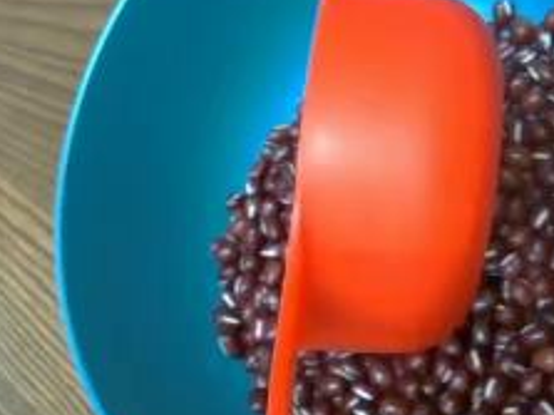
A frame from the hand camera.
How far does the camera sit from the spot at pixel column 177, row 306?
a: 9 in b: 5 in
a
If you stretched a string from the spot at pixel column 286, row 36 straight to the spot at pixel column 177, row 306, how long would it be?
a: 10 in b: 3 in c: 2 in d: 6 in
b
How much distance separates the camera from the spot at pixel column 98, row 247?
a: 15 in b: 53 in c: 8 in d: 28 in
c
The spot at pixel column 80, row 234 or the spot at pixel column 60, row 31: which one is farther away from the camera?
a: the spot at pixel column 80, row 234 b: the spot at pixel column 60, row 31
b
